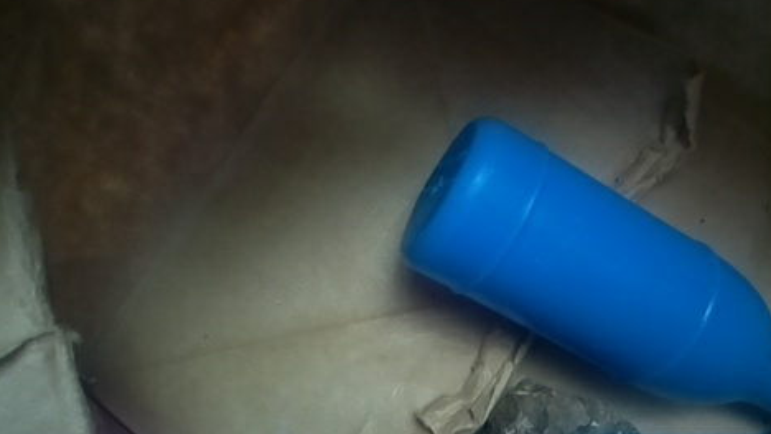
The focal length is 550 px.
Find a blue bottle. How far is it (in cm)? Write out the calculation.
Location: (513, 226)
Edges: (605, 368), (678, 233)
Span in pixels = √((678 − 605)² + (368 − 233)²) = 153 px
True span ≈ 3.0 cm
Distance = focal length × true span ÷ span in pixels = 550 × 3.0 ÷ 153 = 10.8 cm
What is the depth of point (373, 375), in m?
0.128
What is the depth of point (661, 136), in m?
0.131
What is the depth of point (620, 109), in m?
0.132
